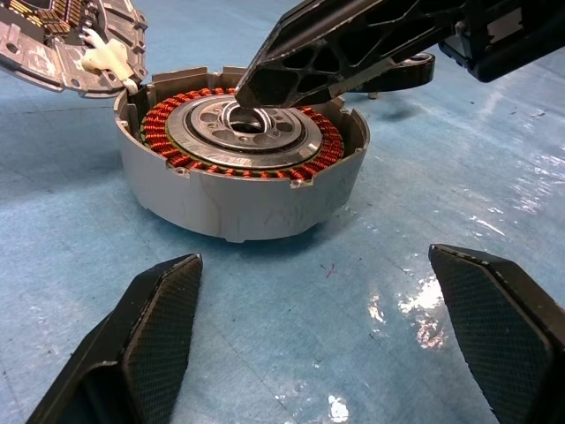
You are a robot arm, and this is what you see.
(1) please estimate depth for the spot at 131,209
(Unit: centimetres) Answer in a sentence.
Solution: Along the camera's viewing axis, the spot at 131,209 is 13.2 cm out.
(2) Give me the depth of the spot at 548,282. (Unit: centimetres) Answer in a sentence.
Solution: The range from the camera to the spot at 548,282 is 14.3 cm.
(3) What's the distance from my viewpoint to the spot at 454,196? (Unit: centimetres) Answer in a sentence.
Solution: The range from the camera to the spot at 454,196 is 18.0 cm.
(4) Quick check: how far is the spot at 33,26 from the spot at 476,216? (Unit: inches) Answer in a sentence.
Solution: The direct distance between the spot at 33,26 and the spot at 476,216 works out to 7.7 in.
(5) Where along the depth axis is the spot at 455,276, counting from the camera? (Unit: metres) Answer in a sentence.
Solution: The spot at 455,276 is at a depth of 0.090 m.
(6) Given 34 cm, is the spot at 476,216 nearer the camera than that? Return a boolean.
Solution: true
